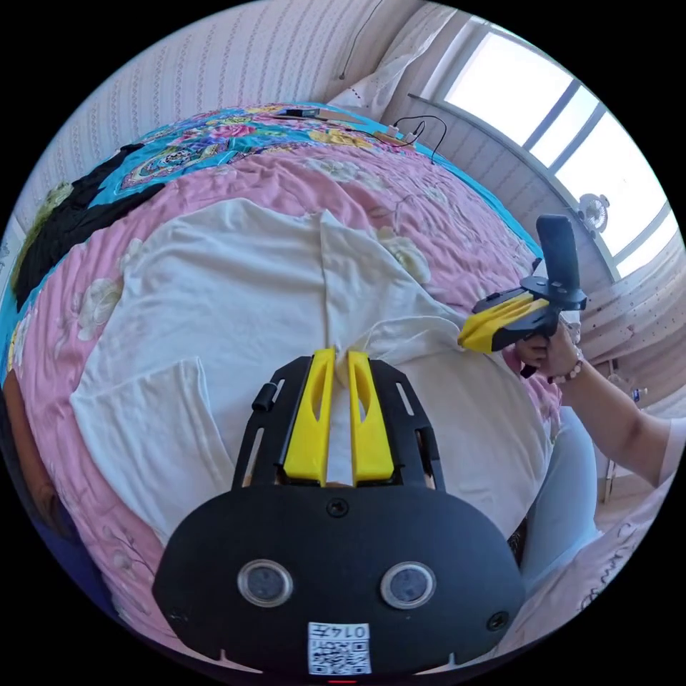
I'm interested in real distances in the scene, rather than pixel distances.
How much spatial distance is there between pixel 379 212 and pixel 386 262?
0.124m

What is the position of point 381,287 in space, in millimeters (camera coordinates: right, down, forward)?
(41, -73, 226)

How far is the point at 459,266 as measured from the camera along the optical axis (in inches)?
12.11

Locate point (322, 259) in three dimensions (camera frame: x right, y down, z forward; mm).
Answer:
(-27, -103, 215)

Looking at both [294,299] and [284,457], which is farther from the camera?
[294,299]

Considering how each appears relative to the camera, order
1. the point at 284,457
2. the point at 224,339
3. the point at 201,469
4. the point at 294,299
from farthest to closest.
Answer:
the point at 294,299 > the point at 224,339 > the point at 201,469 > the point at 284,457

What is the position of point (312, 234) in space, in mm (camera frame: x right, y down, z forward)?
(-41, -141, 221)

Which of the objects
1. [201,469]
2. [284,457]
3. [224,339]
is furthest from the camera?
[224,339]

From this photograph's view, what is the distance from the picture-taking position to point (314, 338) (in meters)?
0.187

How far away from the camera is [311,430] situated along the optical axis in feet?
0.240

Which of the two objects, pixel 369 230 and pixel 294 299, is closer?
pixel 294 299

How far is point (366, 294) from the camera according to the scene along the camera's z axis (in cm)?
21.8

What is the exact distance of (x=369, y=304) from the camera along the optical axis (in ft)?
0.707

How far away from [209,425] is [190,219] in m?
0.232

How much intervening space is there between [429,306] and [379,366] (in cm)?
16.2

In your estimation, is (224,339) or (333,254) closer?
(224,339)

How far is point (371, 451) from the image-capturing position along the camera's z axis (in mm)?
66

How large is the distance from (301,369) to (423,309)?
0.183 m

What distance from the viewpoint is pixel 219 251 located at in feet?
0.573

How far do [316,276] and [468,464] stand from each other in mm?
274

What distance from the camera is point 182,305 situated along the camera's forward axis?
153 millimetres

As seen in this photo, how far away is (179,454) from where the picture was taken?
117 millimetres

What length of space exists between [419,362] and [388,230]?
21.4cm
